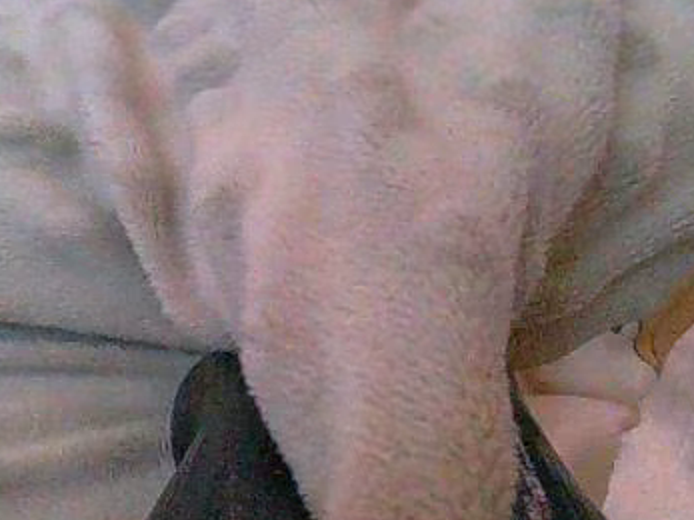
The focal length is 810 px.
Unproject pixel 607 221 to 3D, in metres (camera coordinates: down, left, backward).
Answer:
(-0.005, -0.034, -0.109)

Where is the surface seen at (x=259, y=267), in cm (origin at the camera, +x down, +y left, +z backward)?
(0.1, 0.8, -6.9)

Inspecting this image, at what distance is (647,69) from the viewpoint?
11.9 cm

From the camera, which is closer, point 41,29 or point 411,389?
point 411,389

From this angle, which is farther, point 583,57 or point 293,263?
point 583,57

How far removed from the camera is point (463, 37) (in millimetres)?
102

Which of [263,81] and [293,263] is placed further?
[263,81]

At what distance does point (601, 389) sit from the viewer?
152mm

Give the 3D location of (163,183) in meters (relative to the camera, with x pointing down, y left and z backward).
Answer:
(-0.009, 0.022, -0.094)

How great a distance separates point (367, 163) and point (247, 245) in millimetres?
13

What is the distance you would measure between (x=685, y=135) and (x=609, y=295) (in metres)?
0.02

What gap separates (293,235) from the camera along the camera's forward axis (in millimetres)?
70

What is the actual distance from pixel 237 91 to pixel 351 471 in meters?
0.06

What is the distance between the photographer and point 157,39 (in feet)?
0.38

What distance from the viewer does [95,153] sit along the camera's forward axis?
0.10 metres

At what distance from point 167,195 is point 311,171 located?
25mm

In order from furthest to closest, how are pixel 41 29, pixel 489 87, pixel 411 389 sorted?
pixel 41 29 > pixel 489 87 > pixel 411 389

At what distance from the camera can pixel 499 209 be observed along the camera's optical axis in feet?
0.23

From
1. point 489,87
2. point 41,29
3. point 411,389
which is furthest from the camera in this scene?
point 41,29

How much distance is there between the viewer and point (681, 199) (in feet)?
0.36

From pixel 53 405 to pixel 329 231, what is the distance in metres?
0.05

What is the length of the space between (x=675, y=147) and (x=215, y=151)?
63 mm

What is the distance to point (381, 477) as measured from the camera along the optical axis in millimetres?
59
